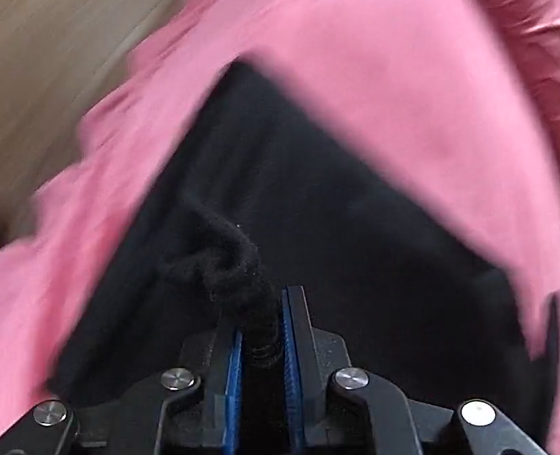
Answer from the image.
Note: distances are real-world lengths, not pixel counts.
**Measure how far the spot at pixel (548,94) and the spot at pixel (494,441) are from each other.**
1.323 m

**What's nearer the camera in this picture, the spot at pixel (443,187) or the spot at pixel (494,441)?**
The spot at pixel (494,441)

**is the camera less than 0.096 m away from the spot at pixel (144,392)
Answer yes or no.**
Yes

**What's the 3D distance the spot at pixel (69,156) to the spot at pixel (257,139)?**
0.510 m

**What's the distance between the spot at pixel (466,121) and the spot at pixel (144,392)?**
0.506 m

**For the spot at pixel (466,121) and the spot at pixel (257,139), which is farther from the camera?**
The spot at pixel (466,121)

